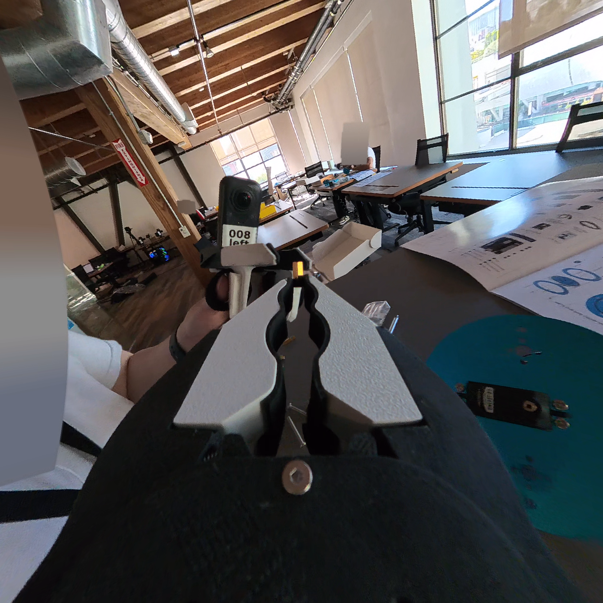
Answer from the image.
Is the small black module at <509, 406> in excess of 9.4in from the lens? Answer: no
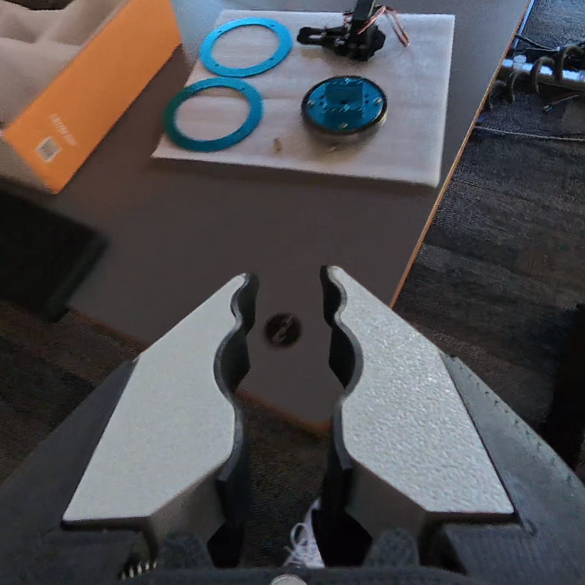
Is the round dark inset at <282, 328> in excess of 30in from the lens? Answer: no
